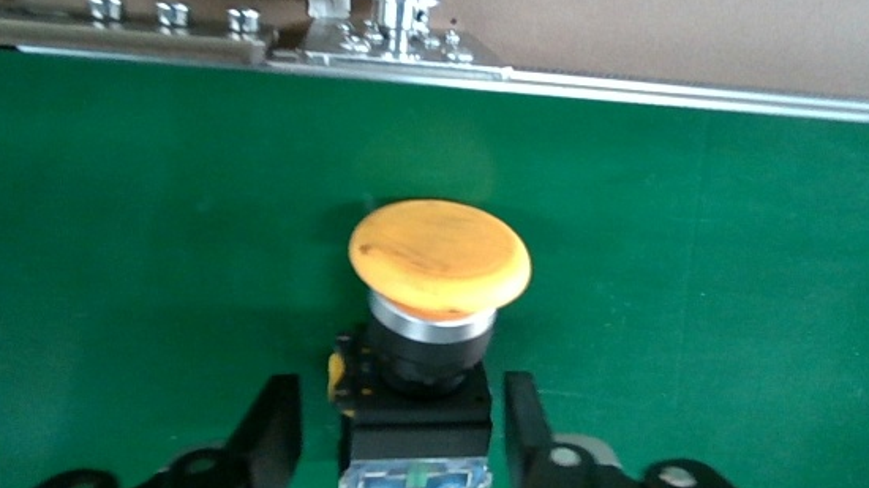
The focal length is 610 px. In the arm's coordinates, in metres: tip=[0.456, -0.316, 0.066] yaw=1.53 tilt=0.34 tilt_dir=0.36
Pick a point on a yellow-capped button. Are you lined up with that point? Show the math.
Yellow-capped button: at (436, 262)
Where the gripper would land: (402, 405)
Error right in the picture ≈ 0.008 m
Error up in the picture ≈ 0.051 m
Picture right, in the arm's axes = (cos(yaw), sin(yaw)) = (cos(1.53), sin(1.53)) = (0.041, 0.999)
Picture up, in the arm's axes = (-sin(yaw), cos(yaw)) = (-0.999, 0.041)
Move = error right × picture right + error up × picture up = 0.008 × (0.041, 0.999) + 0.051 × (-0.999, 0.041) = (-0.051, 0.010) m
Goal = tip + move = (0.456, -0.316) + (-0.051, 0.010) = (0.405, -0.306) m
Distance to move = √((-0.051)² + 0.010²) = 0.052 m
Lined up (within 0.02 m)? 0.052 ≥ 0.02, so no
